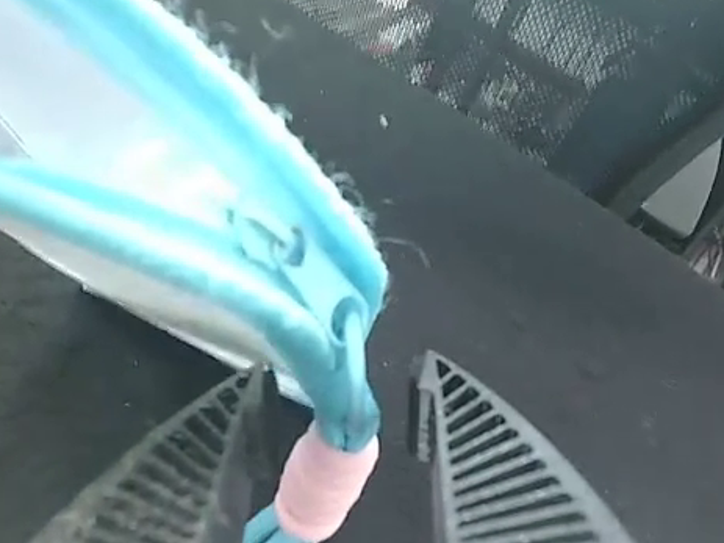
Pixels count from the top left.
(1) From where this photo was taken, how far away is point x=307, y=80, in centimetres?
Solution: 42.7 cm
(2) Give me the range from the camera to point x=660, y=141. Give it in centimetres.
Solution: 46.2 cm
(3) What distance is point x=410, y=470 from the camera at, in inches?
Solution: 10.8 in
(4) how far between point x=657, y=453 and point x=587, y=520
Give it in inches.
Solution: 9.8 in
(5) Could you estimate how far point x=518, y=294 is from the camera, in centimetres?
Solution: 35.5 cm
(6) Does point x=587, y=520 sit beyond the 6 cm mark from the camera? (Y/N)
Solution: Y
